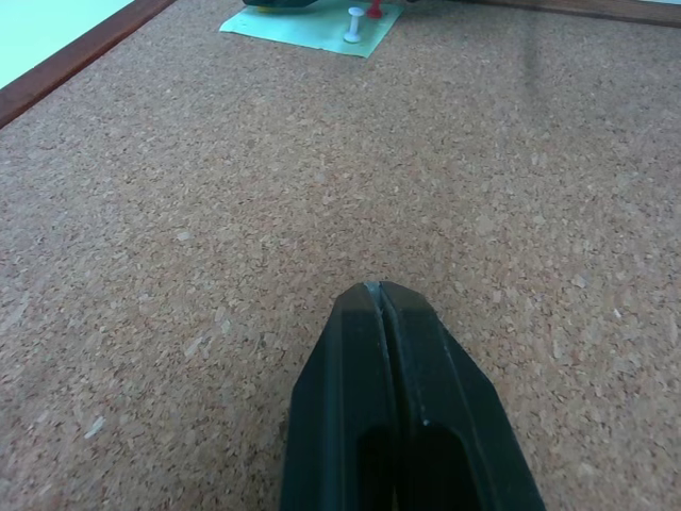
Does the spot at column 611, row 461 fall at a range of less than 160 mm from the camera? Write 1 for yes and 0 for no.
1
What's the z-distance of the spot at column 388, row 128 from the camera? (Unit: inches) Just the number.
5.8
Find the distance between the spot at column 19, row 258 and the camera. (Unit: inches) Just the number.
4.7
